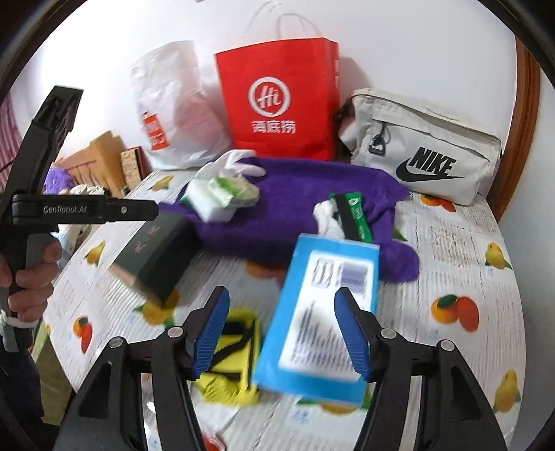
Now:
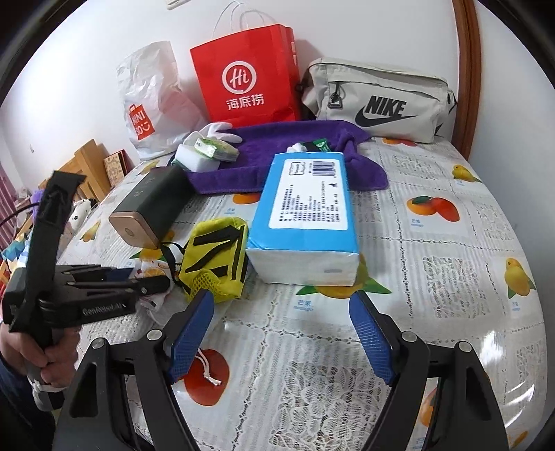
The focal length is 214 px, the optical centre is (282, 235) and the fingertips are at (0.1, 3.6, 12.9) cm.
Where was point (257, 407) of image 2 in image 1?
out of view
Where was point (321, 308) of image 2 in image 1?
[315, 422]
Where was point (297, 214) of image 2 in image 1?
[311, 355]
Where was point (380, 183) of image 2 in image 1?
[410, 275]
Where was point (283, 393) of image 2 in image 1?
out of view
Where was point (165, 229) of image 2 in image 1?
[169, 288]
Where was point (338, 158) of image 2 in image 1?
[373, 257]
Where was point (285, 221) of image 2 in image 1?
[297, 363]
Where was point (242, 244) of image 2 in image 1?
[255, 348]
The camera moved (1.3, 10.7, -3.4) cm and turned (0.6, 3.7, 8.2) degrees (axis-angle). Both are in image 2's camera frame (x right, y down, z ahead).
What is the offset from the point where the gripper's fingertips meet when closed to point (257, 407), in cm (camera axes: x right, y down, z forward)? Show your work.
Same point in image 1: out of view, so can't triangulate
Depth by eye ≈ 12.6 cm
Right of the camera ≈ -1.9 cm
Down from the camera ≈ 13.3 cm
Offset = (right, down, depth) - fingertips = (-1.9, 13.3, 12.6) - (0.1, 3.6, 12.9) = (-2.0, 9.7, -0.3) cm
Between the fingers? no
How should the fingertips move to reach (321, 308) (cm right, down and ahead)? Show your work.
Same point in image 1: (315, 422)
Lens distortion: too large to triangulate
Depth by eye ≈ 17.9 cm
Right of the camera ≈ 3.4 cm
Down from the camera ≈ 6.4 cm
Offset = (right, down, depth) - fingertips = (3.4, 6.4, 17.9) - (0.1, 3.6, 12.9) = (3.3, 2.8, 5.0) cm
Between the fingers? no
